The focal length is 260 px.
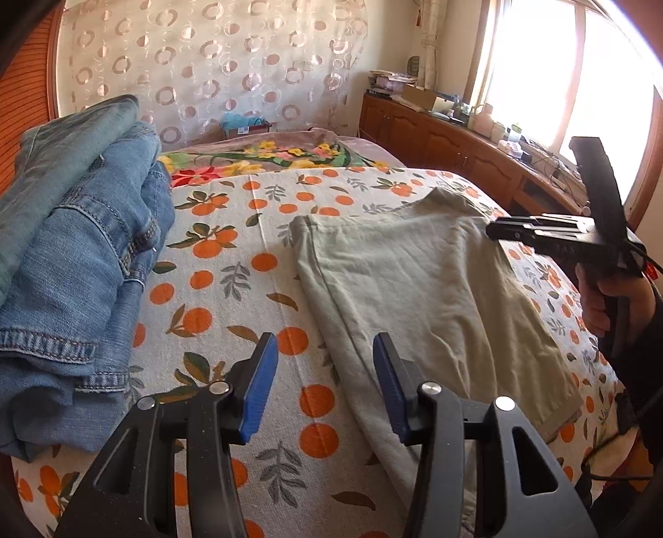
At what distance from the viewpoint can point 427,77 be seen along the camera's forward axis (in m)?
1.439

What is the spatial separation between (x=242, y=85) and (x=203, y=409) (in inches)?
79.15

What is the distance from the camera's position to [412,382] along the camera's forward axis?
0.080 m

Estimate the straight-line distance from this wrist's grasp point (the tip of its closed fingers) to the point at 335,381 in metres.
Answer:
0.029

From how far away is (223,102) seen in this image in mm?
1401

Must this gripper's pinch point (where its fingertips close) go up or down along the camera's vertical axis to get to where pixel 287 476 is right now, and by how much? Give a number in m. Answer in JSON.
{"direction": "down", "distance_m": 0.066}

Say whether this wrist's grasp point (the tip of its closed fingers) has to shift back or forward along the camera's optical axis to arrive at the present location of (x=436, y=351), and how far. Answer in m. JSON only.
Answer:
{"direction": "forward", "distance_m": 0.021}

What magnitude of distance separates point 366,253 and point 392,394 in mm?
145

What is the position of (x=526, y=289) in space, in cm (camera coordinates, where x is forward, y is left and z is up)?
(22.5, -22.7, -1.2)

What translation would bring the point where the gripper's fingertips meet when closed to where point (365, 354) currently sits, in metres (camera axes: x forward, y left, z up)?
(0.017, -0.024, -0.010)

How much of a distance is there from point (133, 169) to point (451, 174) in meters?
0.481

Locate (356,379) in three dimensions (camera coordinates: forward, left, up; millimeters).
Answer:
(138, -17, -57)

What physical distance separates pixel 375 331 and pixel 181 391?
4.97 inches

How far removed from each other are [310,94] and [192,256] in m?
1.975

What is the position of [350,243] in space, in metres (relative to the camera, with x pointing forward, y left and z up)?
(0.215, -0.021, 0.030)

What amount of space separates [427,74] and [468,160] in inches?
37.59

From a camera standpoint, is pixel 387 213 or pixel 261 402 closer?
pixel 261 402

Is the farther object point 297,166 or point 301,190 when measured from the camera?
point 297,166

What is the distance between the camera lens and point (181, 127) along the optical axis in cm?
138.4

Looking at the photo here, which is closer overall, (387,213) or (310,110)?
(387,213)

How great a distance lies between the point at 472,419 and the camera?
6.3cm

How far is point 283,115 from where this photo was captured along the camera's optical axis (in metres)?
1.650

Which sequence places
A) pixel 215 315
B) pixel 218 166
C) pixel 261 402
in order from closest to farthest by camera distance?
pixel 261 402 < pixel 215 315 < pixel 218 166

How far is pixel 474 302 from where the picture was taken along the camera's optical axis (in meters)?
0.180

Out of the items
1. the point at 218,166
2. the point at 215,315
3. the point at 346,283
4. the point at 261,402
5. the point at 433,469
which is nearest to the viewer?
the point at 433,469

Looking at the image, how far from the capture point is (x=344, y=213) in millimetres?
263

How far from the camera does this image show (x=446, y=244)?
23.0cm
